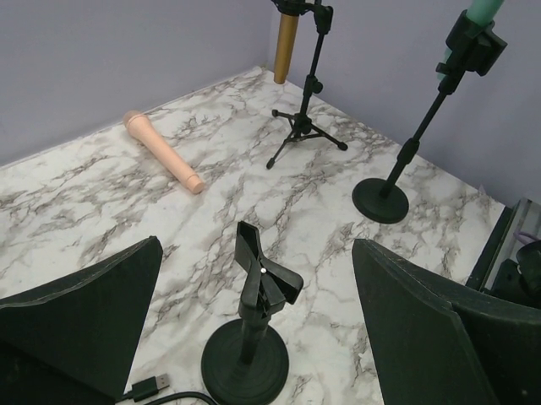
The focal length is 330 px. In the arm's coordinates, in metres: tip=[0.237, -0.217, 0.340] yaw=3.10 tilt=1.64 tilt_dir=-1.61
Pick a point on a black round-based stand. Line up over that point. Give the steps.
Black round-based stand: pixel (249, 337)
Spot straight below the gripper: below the picture
Error right in the picture ≈ 0.013 m
Error up in the picture ≈ 0.044 m
Picture right, in the arm's axes = (cos(yaw), sin(yaw)) = (cos(3.10), sin(3.10)) = (-0.999, 0.042)
Picture up, in the arm's axes = (-sin(yaw), cos(yaw)) = (-0.042, -0.999)
Move = error right × picture right + error up × picture up = 0.013 × (-0.999, 0.042) + 0.044 × (-0.042, -0.999) = (-0.015, -0.043) m
Target = tip + move = (0.237, -0.217) + (-0.015, -0.043) = (0.222, -0.260) m
Length of the move = √((-0.015)² + (-0.043)²) = 0.046 m
Lined up already (within 0.02 m)? 0.046 ≥ 0.02, so no
